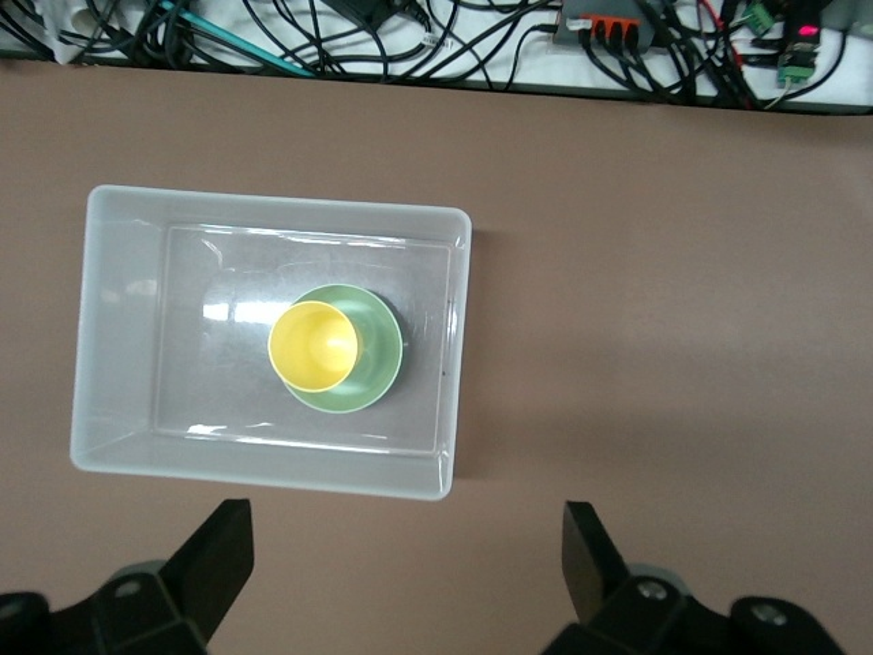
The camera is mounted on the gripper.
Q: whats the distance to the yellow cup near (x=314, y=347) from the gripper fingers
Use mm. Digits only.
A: 334
